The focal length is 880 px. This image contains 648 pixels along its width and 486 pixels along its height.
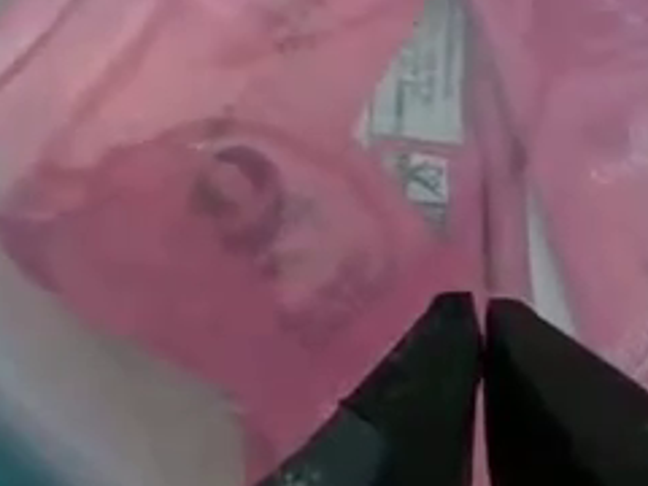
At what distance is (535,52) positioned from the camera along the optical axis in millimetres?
167

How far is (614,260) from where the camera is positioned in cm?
17.1

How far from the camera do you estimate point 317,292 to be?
0.16 meters

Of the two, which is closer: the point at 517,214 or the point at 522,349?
the point at 522,349

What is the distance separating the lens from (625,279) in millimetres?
172

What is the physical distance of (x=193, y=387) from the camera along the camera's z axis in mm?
163

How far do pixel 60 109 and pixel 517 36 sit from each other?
0.09 metres

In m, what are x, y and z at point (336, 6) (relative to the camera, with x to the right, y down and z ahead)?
(0.002, -0.045, 0.163)

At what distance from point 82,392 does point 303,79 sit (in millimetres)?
70

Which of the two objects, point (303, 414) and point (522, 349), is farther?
point (303, 414)

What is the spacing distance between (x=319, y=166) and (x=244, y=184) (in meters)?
0.01

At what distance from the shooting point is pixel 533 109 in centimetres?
16.7

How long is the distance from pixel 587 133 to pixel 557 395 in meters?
0.10

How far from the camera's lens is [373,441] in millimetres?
69

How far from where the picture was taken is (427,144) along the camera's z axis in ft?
0.54

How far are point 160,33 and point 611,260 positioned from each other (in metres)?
0.10

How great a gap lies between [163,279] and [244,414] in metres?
0.03

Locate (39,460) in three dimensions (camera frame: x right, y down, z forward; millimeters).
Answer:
(-51, 39, 163)

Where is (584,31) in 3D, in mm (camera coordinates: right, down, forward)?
(52, -43, 171)

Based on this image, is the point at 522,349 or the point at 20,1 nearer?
the point at 522,349

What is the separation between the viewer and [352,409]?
0.07m
